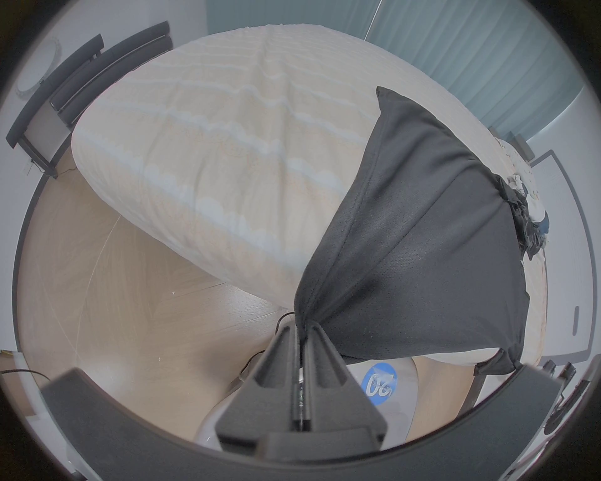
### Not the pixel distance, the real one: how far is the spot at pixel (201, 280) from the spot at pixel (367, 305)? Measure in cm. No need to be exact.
About 50 cm.

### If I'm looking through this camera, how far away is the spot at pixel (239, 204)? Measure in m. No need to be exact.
Somewhere near 0.12 m.

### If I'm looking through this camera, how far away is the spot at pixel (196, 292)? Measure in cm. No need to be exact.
It's roughly 45 cm from the lens.

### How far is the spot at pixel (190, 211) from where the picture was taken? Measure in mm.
The spot at pixel (190, 211) sits about 117 mm away.

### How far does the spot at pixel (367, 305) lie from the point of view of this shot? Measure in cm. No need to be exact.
It's 13 cm away.

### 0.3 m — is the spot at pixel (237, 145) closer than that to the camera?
yes

